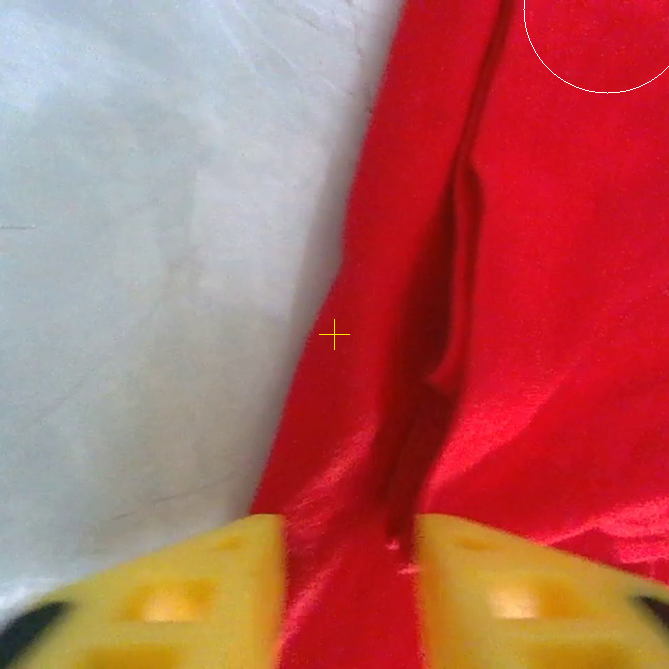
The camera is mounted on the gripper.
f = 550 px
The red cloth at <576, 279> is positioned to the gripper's right.
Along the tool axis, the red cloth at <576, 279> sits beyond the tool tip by 3.3 cm.
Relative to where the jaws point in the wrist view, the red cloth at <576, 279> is 3.6 cm up.
